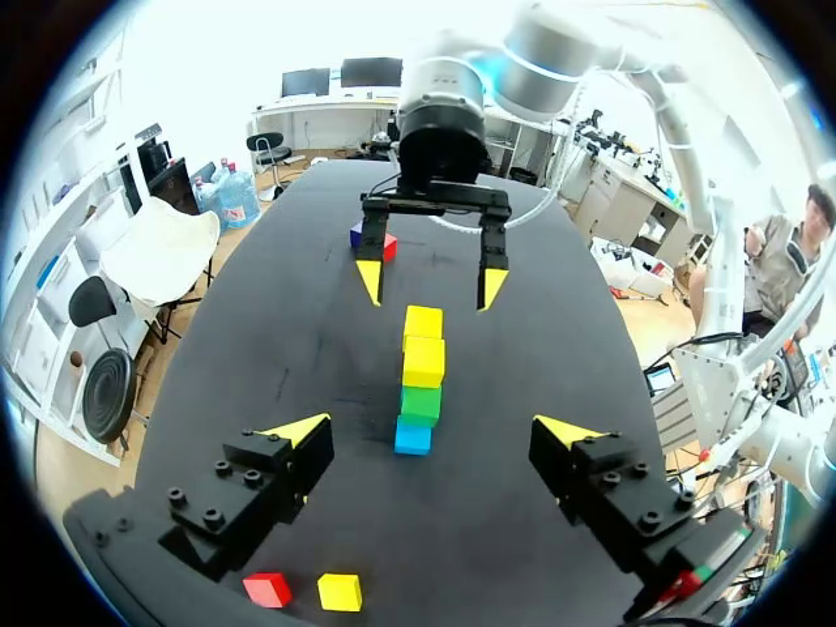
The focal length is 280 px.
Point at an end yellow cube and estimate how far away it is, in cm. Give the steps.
Position in the image: (425, 320)
Edges: (405, 326), (442, 330)
Apparent size = √((442 − 405)² + (330 − 326)²) = 37 px
Physical size ≈ 3.0 cm
Distance = focal length × physical size / apparent size = 280 × 3.0 / 37 = 22.7 cm
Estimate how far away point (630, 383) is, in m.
0.32
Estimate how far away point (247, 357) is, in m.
0.27
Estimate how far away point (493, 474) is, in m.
0.24
